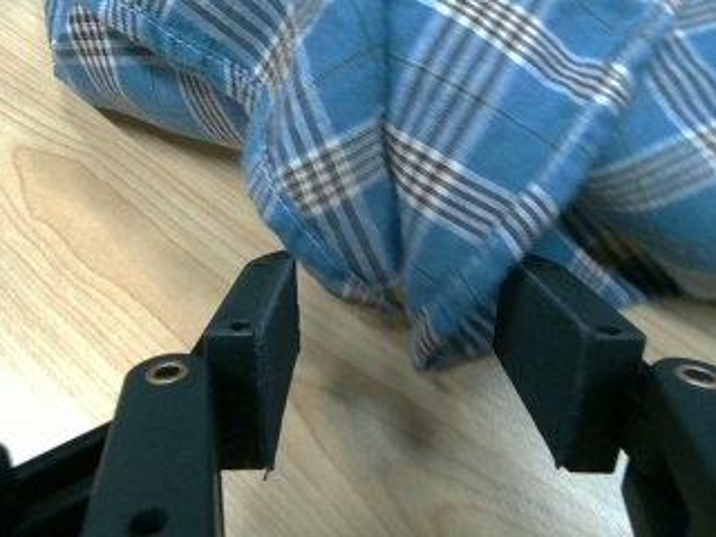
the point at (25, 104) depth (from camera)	17.5 centimetres
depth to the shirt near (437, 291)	8.3 centimetres
